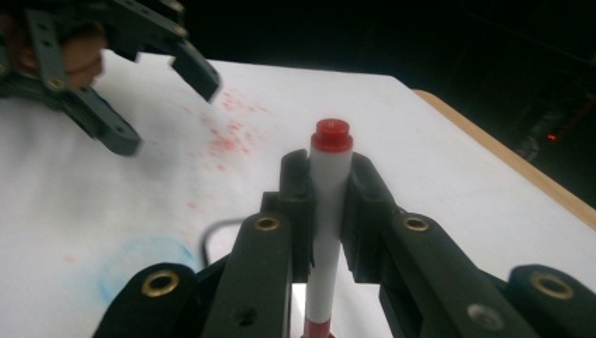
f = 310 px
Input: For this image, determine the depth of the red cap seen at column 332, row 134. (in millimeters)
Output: 83
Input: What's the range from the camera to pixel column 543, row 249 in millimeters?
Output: 255
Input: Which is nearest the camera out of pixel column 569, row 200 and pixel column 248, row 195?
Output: pixel column 248, row 195
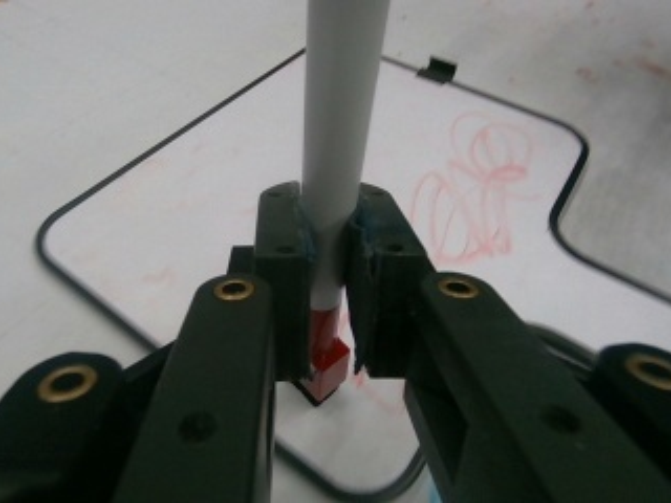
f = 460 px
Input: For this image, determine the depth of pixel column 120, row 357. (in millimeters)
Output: 139
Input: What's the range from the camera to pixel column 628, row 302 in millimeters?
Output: 168
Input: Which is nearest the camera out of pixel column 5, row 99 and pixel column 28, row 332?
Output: pixel column 28, row 332
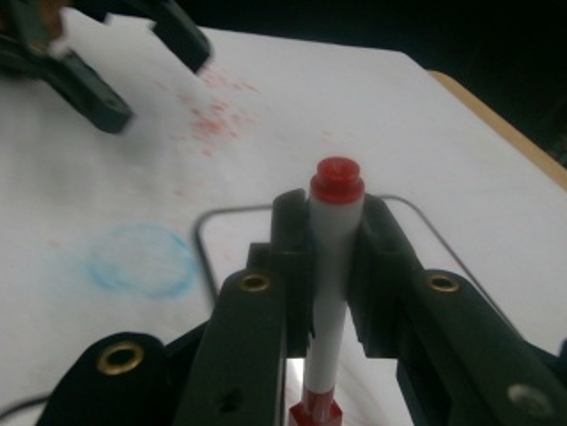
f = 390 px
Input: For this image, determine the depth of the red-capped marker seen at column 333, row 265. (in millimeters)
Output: 91
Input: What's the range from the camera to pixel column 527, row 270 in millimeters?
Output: 263
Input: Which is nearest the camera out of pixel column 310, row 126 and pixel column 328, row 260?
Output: pixel column 328, row 260
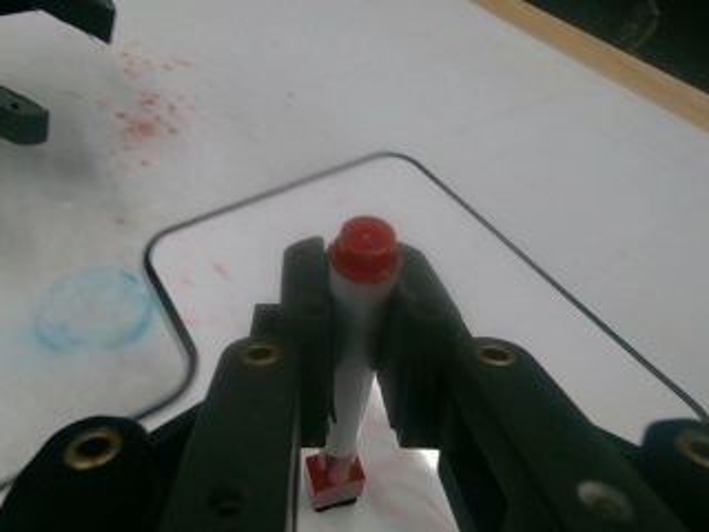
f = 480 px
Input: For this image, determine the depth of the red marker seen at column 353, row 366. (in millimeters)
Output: 95
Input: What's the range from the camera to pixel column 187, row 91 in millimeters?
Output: 306
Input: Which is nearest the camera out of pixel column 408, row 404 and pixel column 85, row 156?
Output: pixel column 408, row 404
